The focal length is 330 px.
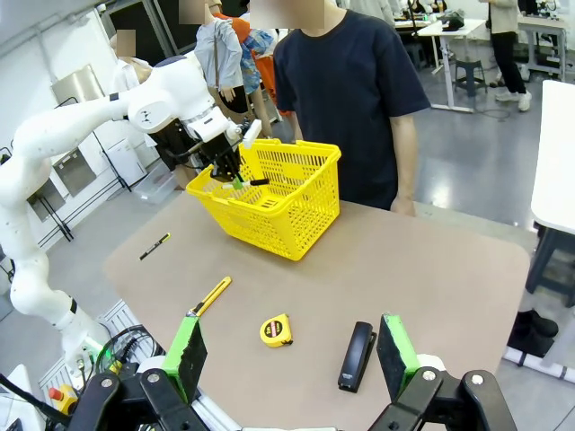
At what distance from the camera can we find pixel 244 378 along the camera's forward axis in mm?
570

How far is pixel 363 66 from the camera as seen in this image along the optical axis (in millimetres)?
708

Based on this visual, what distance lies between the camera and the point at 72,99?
322.2cm

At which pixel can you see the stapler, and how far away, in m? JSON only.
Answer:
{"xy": [356, 354], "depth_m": 0.499}

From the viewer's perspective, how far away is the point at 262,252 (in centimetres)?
83.0

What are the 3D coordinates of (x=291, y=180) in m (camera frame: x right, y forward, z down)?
(0.010, 0.904, -0.118)

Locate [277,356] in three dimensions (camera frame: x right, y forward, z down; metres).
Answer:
(-0.021, 0.587, 0.255)

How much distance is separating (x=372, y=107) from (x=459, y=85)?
3481mm

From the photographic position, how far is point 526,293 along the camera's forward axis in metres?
1.318

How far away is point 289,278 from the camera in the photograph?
28.85 inches

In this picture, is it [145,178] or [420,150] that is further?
[145,178]

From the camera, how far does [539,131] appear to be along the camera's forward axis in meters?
2.335

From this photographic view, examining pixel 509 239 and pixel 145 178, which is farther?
pixel 145 178

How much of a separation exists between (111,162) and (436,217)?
12.230 feet

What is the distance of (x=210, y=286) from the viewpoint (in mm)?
793

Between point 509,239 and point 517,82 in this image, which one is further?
point 517,82

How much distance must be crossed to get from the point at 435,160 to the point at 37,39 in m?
4.611

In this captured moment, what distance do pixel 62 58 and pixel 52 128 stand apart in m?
3.824
